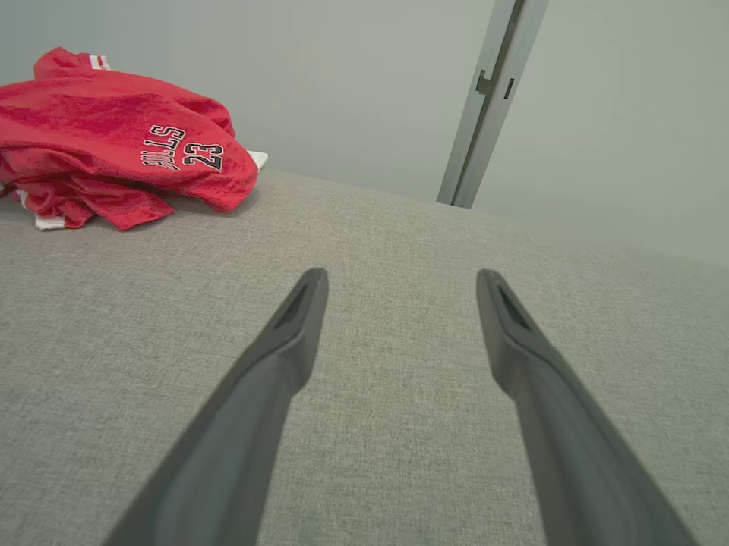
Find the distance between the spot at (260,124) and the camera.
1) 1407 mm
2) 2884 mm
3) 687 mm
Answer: 3) 687 mm
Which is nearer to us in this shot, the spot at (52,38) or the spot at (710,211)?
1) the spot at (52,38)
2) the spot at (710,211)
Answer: 1) the spot at (52,38)
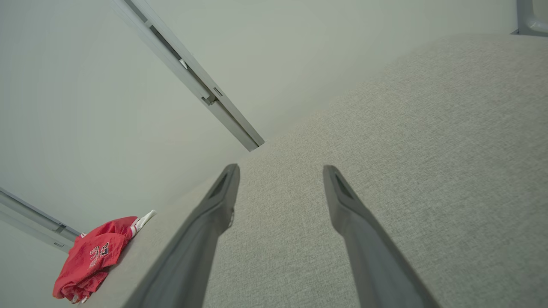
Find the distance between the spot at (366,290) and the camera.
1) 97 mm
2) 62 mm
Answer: 2) 62 mm
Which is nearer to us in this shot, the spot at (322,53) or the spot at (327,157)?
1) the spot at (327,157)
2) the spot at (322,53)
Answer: 1) the spot at (327,157)
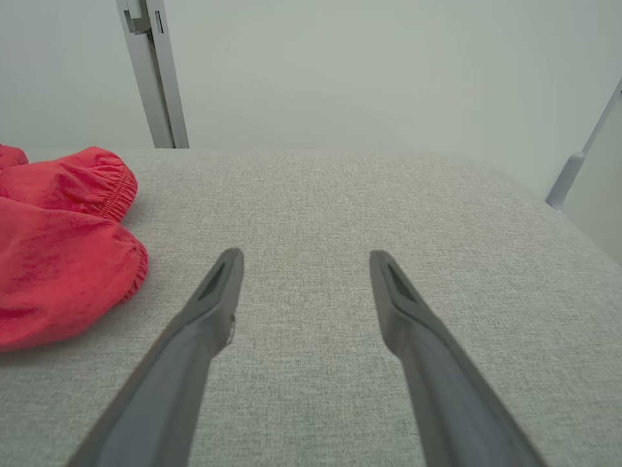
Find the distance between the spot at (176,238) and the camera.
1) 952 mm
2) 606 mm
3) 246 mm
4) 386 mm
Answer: 3) 246 mm
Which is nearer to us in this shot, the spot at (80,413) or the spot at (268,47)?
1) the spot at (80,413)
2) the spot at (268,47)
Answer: 1) the spot at (80,413)
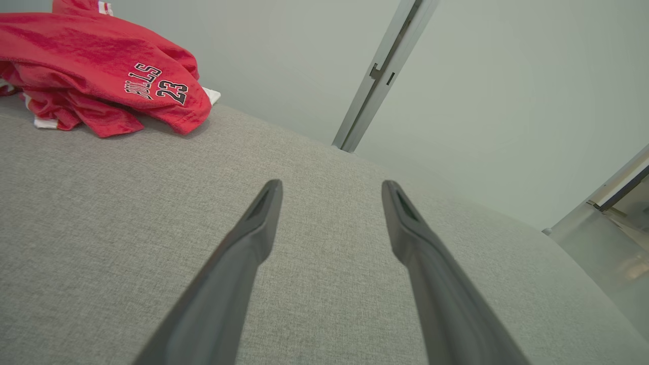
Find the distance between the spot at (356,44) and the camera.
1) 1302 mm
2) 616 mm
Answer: 2) 616 mm
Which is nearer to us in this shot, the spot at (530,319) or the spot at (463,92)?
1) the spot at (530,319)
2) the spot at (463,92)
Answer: 1) the spot at (530,319)
